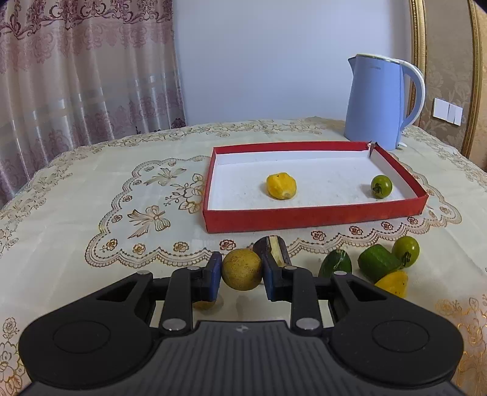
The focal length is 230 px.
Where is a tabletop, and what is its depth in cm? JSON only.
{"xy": [91, 189], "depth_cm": 37.2}
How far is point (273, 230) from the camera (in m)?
0.265
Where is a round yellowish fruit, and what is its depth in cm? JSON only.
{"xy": [242, 270], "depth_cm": 13.1}
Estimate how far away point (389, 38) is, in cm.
66.9
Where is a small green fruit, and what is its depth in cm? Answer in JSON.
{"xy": [381, 186], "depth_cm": 28.8}
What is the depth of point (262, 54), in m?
1.021
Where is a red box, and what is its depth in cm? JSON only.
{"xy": [313, 218], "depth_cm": 25.6}
